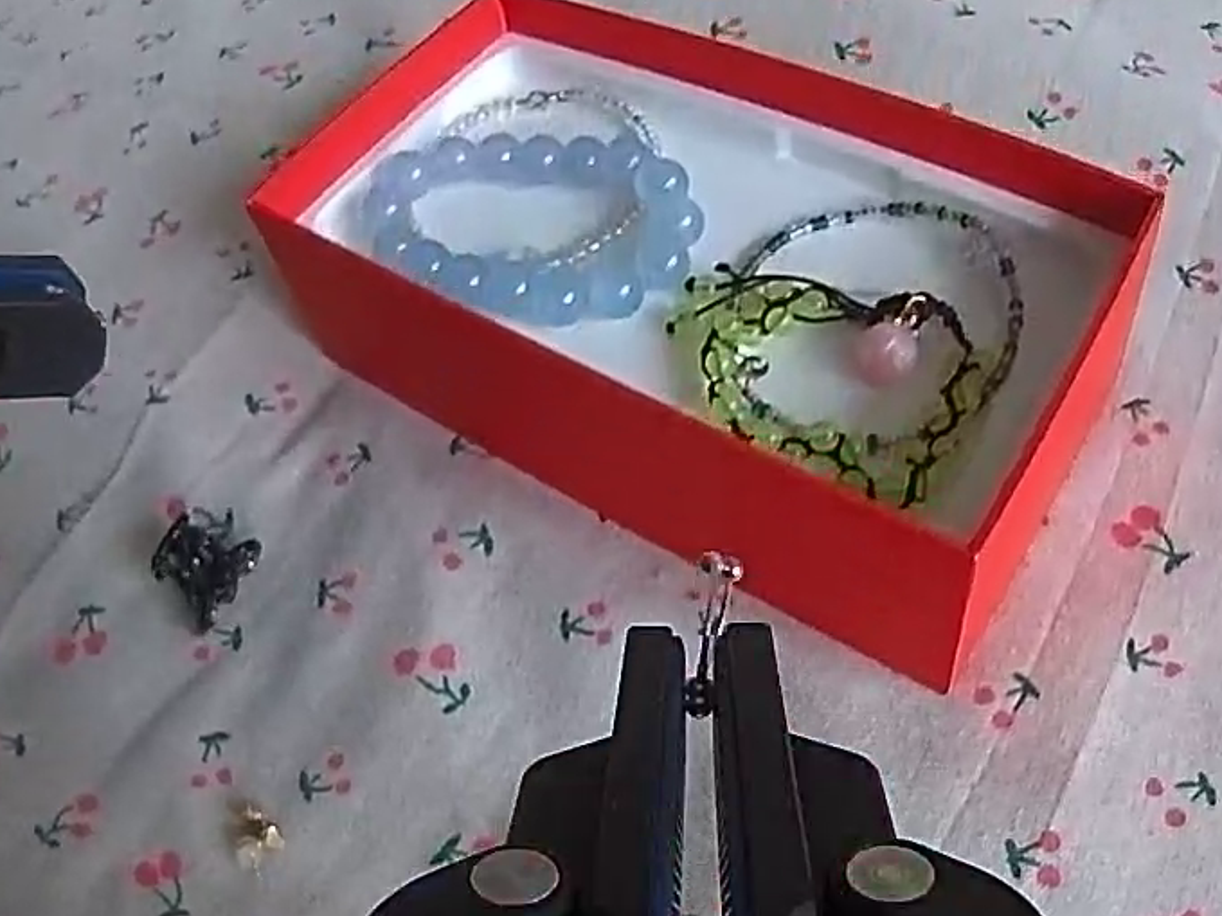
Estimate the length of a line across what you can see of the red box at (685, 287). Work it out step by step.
True size ≈ 10.7 cm
Opposite edges: (576, 500), (801, 65)
Apparent size = √((801 − 576)² + (500 − 65)²) = 490 px
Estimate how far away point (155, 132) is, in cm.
32.8
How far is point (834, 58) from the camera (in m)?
0.31
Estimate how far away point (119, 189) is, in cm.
31.3
